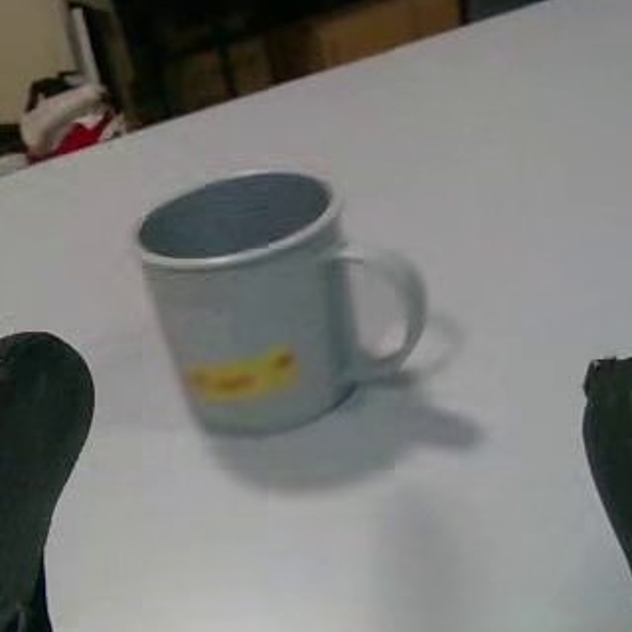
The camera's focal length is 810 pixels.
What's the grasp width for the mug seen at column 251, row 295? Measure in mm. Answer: 91 mm
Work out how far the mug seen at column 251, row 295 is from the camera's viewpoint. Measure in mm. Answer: 285 mm
